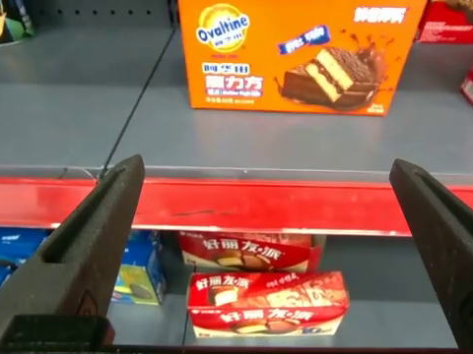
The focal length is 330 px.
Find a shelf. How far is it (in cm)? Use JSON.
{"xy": [258, 201], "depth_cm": 23.7}
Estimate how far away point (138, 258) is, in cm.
49.5
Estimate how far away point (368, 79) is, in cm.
26.8
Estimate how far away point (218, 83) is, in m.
0.285
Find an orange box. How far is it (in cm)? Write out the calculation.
Pixel: (298, 54)
Endpoints: (184, 58), (406, 58)
Span in the image = 406 - 184 = 222 px
True span ≈ 17.8 cm
Depth = focal length · true span / span in the image = 330 · 17.8 / 222 = 26.5 cm
